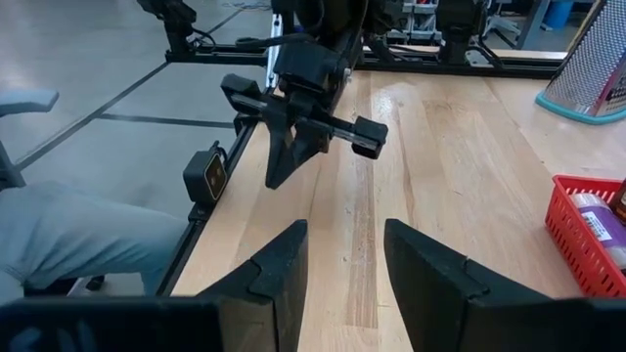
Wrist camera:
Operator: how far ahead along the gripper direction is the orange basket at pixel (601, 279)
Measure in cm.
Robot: 12 cm
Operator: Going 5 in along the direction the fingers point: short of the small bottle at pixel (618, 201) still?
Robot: Yes
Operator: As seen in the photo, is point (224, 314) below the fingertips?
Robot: Yes
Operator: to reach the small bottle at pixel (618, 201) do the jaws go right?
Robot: Yes
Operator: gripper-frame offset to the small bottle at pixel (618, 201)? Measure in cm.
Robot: Right: 29 cm / down: 8 cm / forward: 19 cm
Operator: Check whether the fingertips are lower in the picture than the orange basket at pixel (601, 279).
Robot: No
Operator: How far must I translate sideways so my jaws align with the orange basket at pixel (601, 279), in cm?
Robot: Right: 23 cm
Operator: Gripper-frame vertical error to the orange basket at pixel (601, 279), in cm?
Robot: Down: 11 cm
